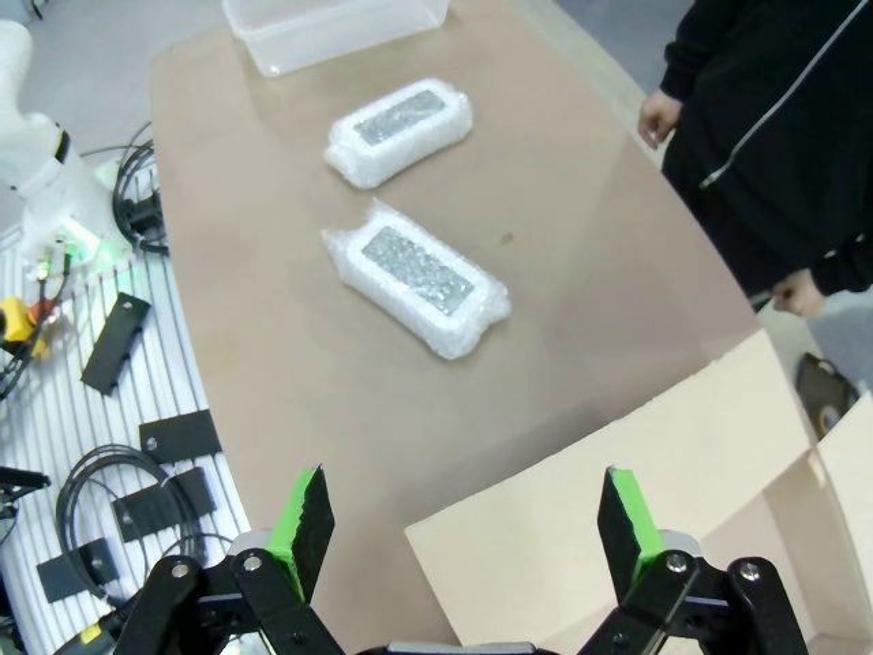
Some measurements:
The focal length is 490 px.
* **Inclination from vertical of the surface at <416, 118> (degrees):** 85 degrees
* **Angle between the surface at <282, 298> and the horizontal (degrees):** 0 degrees
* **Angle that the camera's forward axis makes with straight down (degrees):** 21 degrees
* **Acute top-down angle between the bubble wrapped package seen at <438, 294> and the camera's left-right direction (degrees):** 39 degrees
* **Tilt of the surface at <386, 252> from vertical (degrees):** 90 degrees
